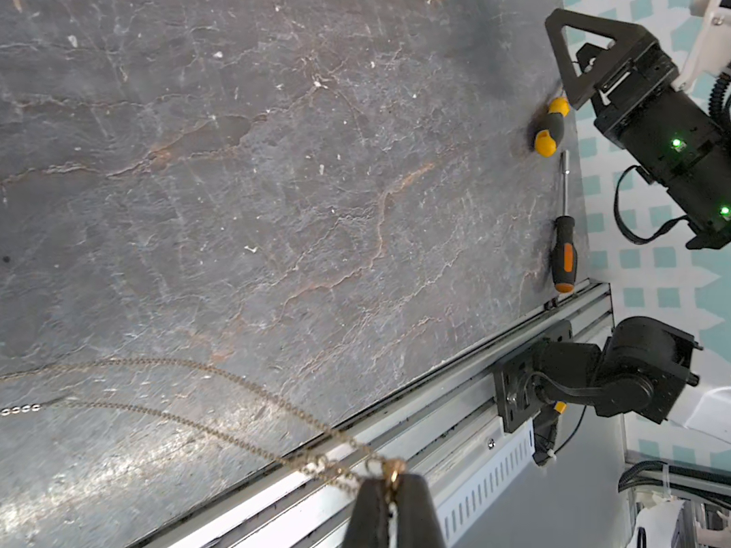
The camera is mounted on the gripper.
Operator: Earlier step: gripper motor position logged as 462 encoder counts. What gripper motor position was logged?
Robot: 462 encoder counts
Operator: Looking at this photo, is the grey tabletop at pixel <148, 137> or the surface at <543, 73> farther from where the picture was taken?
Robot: the surface at <543, 73>
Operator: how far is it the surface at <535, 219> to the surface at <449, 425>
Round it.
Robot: 28 cm
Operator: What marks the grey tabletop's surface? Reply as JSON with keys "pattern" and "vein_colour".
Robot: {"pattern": "stone-like veins", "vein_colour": "rusty brown"}
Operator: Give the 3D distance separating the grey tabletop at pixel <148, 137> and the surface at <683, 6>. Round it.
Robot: 77 cm
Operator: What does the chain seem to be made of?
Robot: Gold-coloured metal
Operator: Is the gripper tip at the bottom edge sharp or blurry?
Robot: Blurry
